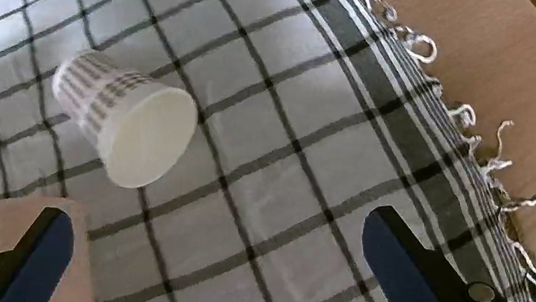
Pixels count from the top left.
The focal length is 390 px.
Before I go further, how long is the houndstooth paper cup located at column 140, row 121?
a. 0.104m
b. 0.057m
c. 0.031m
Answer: a. 0.104m
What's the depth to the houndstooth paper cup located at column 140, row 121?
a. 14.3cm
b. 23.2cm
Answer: b. 23.2cm
